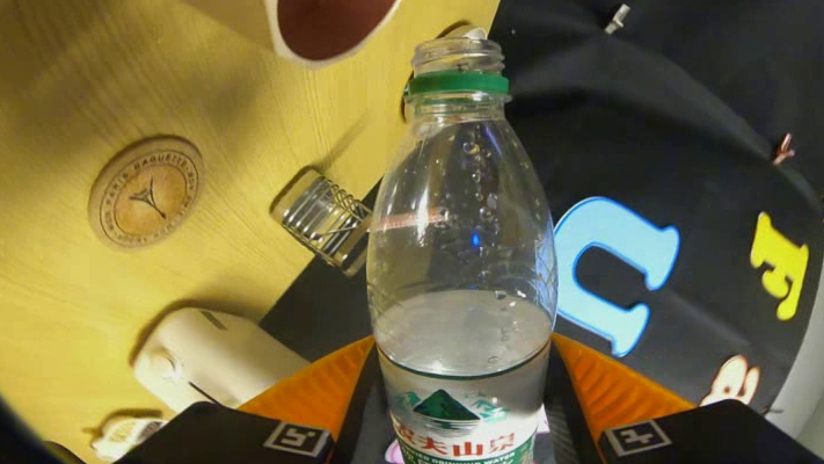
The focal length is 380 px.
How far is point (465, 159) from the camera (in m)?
0.103
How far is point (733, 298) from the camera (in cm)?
72.4
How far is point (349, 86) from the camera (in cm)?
38.2
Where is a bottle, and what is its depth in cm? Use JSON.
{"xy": [462, 263], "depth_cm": 9.7}
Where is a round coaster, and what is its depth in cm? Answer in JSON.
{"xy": [143, 196], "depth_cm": 17.5}
